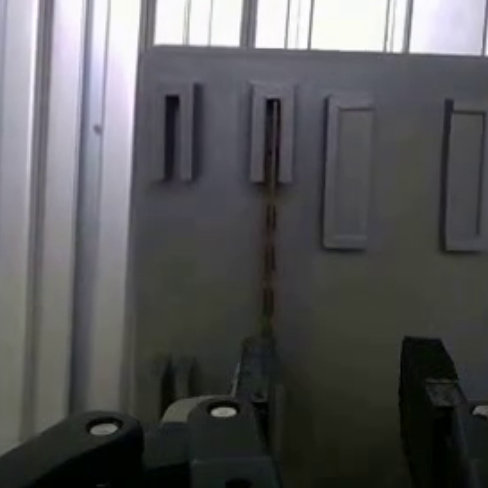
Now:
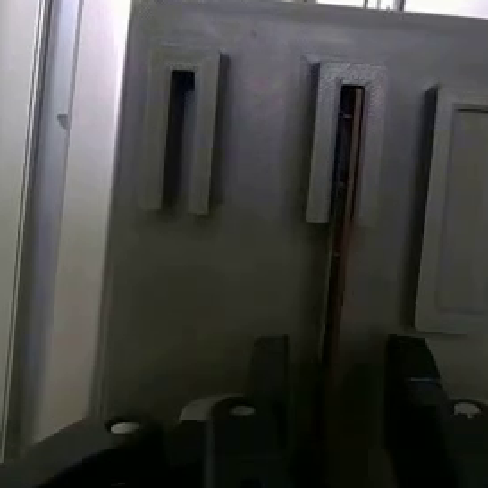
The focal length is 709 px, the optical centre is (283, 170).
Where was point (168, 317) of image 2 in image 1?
[171, 248]
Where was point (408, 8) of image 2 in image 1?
[312, 46]
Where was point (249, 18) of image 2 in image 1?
[210, 60]
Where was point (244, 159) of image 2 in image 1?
[213, 147]
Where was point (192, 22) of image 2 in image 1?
[176, 64]
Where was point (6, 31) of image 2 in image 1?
[59, 74]
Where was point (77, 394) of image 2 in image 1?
[116, 303]
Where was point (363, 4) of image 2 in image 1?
[284, 45]
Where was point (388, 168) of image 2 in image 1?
[303, 148]
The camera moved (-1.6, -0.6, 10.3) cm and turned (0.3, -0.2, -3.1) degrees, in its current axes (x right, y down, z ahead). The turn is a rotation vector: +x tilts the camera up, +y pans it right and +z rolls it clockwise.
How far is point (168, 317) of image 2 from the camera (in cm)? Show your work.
Same point in image 1: (171, 248)
Lens distortion: small
Without the rotation = (171, 248) rotated by (-0.3, 0.2, 3.1) degrees = (169, 246)
Disparity in y = 246 - 317 = -71 px
Pixels from centre = 246 - 170 = 76 px
Depth = (focal length · move down - pixels from centre · move ahead) / disparity = (709 · (-0.6) - 76 · 10.3) / (-71) = (-425.4 - 782.8) / (-71) = -1208.2 / (-71) = 17.0 cm
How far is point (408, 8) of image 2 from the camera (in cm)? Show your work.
Same point in image 1: (312, 46)
Lens distortion: small
Without the rotation = (312, 46) rotated by (-0.3, 0.2, 3.1) degrees = (321, 52)
Disparity in x = 321 - 408 = -87 px
Pixels from centre = 321 - 283 = 38 px
Depth = (focal length · move right - pixels from centre · move ahead) / disparity = (709 · (-1.6) - 38 · 10.3) / (-87) = (-1134.4 - 391.4) / (-87) = -1525.8 / (-87) = 17.5 cm
